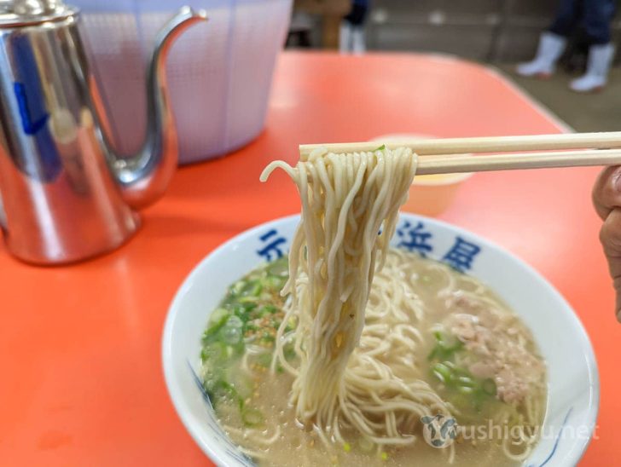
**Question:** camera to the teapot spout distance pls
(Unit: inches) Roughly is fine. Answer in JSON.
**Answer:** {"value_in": 17}

